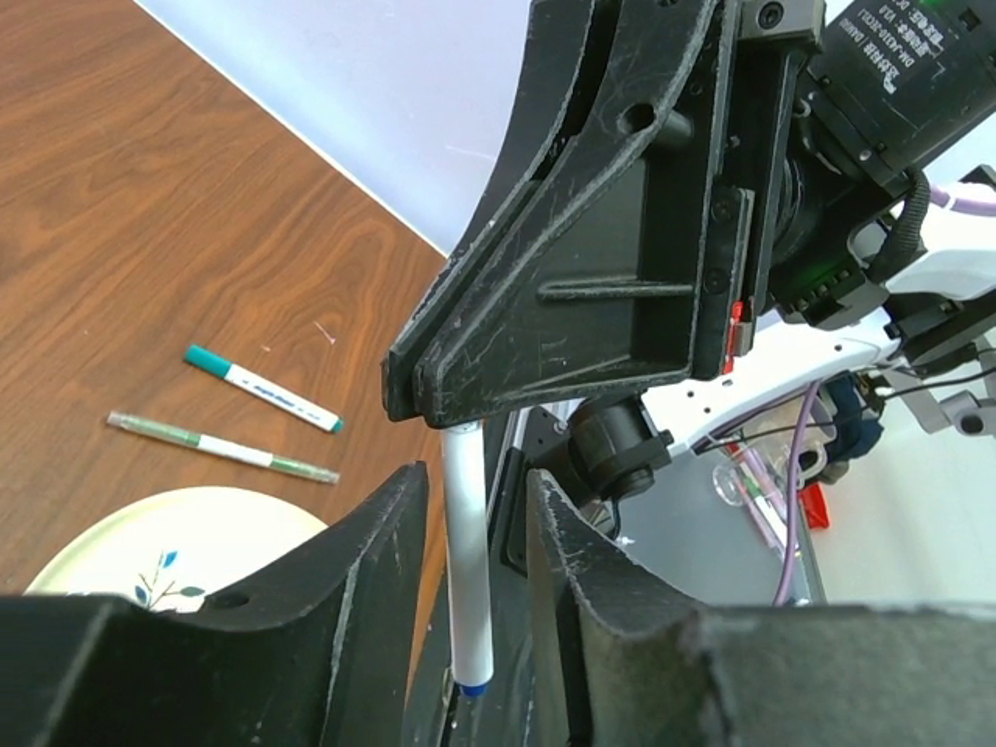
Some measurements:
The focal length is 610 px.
For the round plate at column 175, row 545, what's the left/right correction for the gripper? left: 18.4 cm
Left or right: where is the pen at column 171, row 434 relative to the jaws? left
Tell the distance of the fingers tips to the green cap at column 198, row 357. ~34.9 cm
Can you tell how far the pen at column 171, row 434 is from the camera? ~38.4 cm
How far in front of the tool tip does the round plate at column 175, row 545 sit along the gripper's axis, ignoring sideways offset? ~8.1 cm
